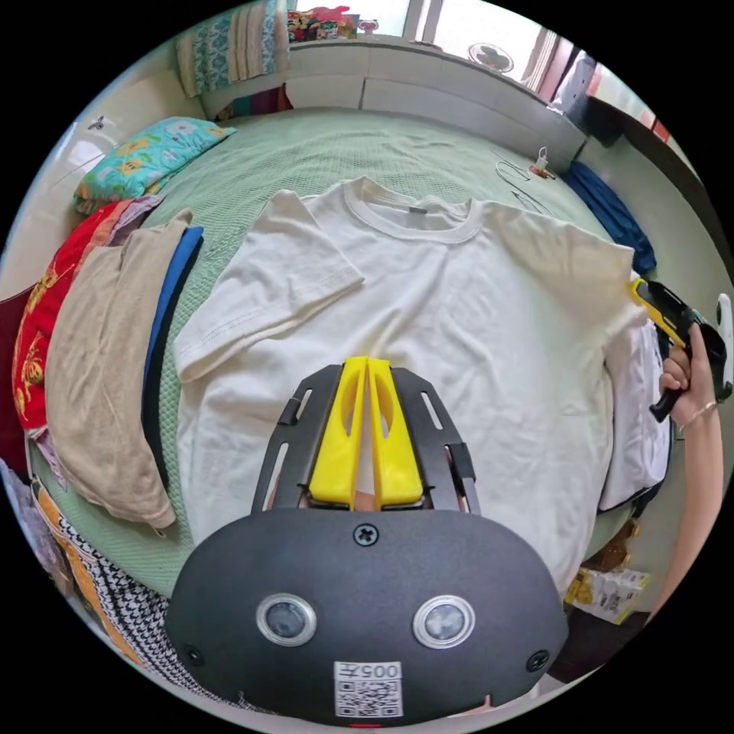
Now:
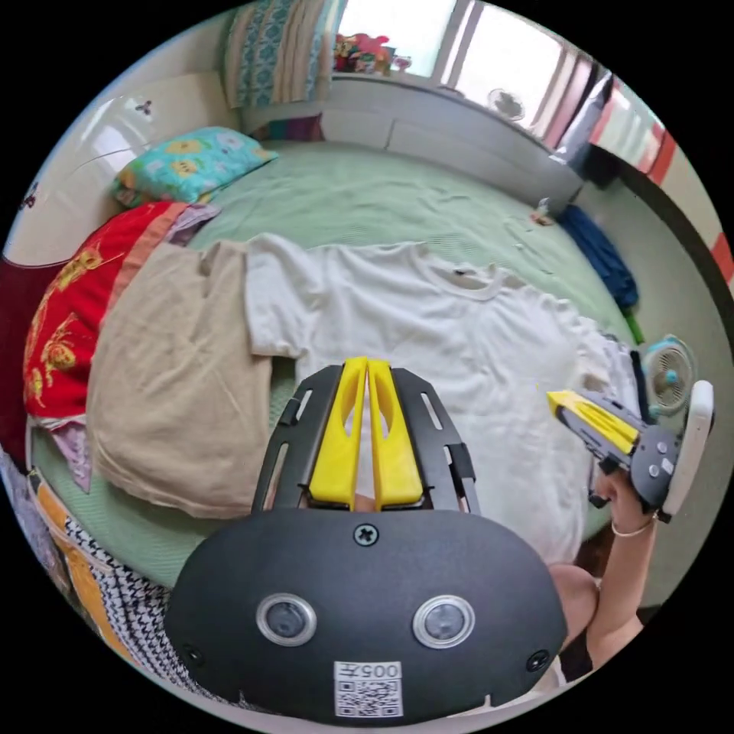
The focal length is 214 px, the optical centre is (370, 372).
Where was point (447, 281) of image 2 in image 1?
[405, 225]
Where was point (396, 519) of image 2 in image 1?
on the gripper
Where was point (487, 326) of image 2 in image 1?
[459, 276]
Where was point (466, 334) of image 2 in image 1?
[422, 288]
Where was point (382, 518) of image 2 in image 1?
on the gripper
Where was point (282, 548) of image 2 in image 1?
on the gripper
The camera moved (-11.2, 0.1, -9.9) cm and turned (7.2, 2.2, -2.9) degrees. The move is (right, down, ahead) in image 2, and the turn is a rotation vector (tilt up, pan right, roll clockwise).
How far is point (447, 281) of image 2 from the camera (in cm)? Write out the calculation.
In image 1: (405, 225)
Lens distortion: too large to triangulate
Depth by eye ~ 40.2 cm
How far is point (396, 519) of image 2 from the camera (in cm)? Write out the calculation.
In image 1: it moves with the camera, so can't triangulate
Depth by eye ~ 4.9 cm
